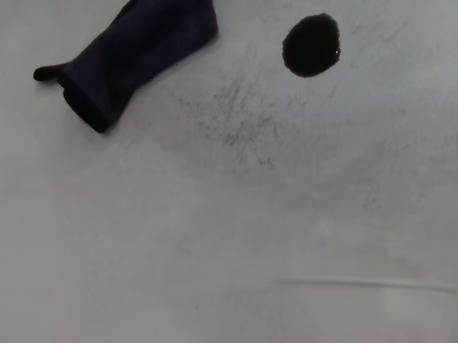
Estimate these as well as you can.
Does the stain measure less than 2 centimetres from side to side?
no
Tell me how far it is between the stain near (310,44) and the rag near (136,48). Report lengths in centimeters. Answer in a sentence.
The segment joining the stain and the rag has a length of 11.7 centimetres.
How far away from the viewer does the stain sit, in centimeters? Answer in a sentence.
Relative to the camera, the stain sits at a depth of 27.8 centimetres.
